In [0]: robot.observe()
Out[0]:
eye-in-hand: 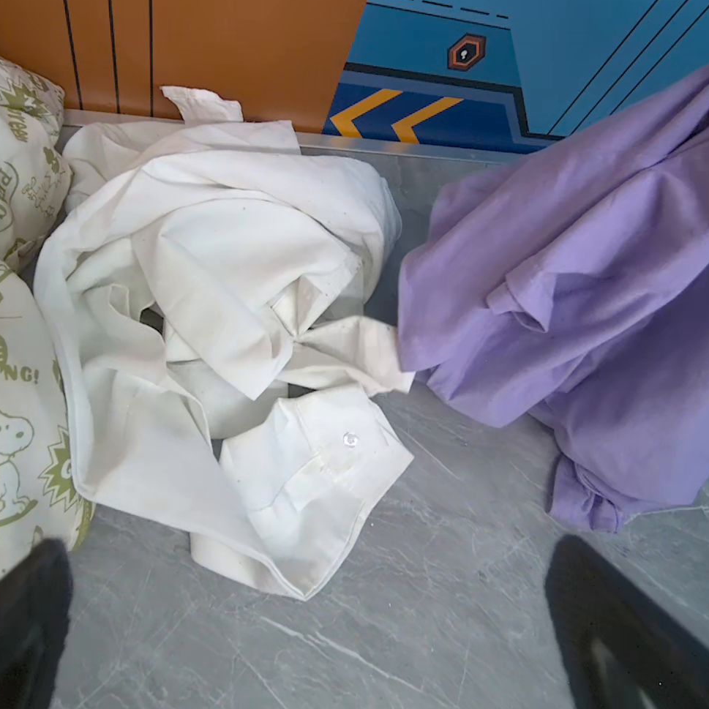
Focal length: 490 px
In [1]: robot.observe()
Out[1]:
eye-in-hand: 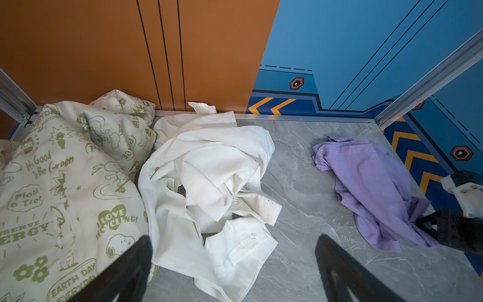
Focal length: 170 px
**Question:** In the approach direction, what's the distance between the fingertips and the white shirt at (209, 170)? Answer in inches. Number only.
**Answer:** 9

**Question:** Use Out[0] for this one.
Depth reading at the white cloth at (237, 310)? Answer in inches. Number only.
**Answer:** 14

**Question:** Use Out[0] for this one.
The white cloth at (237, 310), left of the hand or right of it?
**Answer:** left

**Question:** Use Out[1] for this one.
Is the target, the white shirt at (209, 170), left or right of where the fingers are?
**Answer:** left

